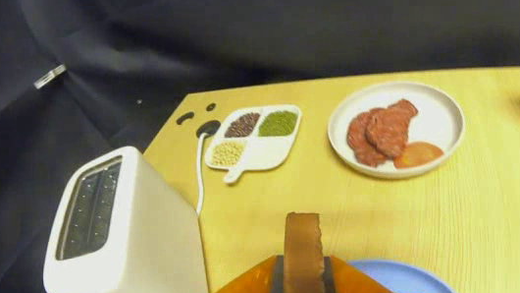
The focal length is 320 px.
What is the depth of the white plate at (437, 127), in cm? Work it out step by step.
Actual span ≈ 20.7 cm
Opposite edges: (328, 130), (463, 130)
Span in the image = 463 - 328 = 135 px
Depth = focal length × actual span / span in the image = 320 × 20.7 / 135 = 49.1 cm
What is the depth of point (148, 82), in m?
0.829
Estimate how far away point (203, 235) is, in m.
0.415
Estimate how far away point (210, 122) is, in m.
0.650
